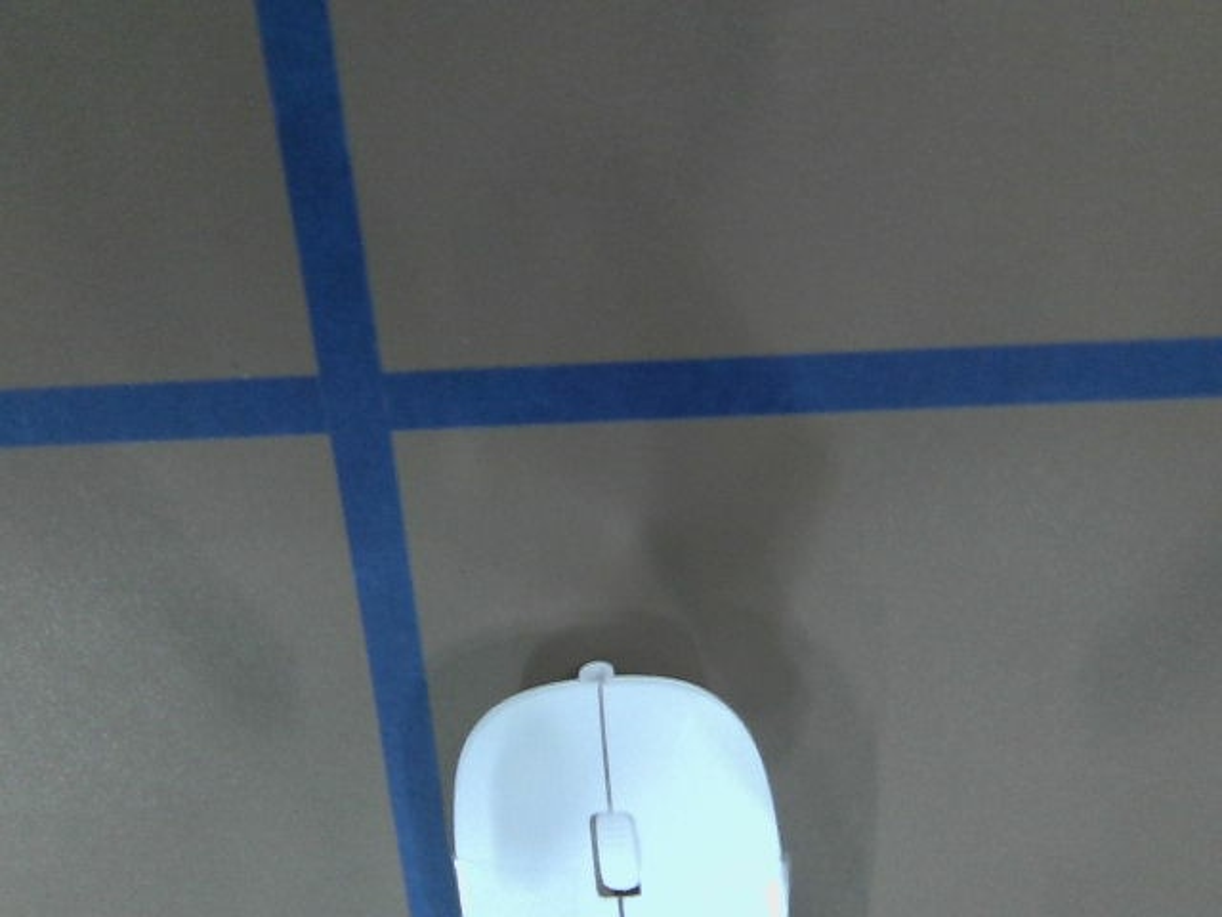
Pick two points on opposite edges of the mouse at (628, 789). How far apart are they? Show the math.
Physical span ≈ 5.3 cm
Edge pixels: (455, 789), (768, 789)
Span in pixels = 768 - 455 = 313 px
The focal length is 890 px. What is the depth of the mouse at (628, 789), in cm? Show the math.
Distance = focal length · physical span / span in pixels = 890 · 5.3 / 313 = 15.1 cm
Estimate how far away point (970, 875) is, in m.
0.176
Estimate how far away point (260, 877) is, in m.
0.178
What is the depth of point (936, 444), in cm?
14.2
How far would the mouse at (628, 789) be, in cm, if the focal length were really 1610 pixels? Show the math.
Distance = focal length · physical span / span in pixels = 1610 · 5.3 / 313 = 27.3 cm
